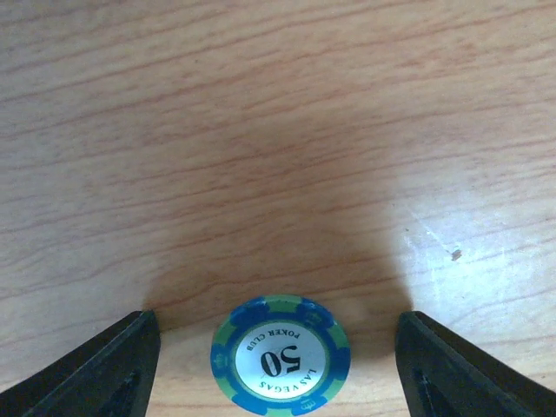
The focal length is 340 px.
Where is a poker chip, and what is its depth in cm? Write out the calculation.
Position in the image: (281, 354)
Endpoints: (210, 355), (350, 355)
Span in the image = 350 − 210 = 140 px
Actual span ≈ 4.0 cm
Depth = focal length × actual span ÷ span in the image = 340 × 4.0 ÷ 140 = 9.7 cm
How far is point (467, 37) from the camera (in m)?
0.077
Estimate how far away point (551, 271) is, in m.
0.092
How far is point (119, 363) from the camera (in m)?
0.072
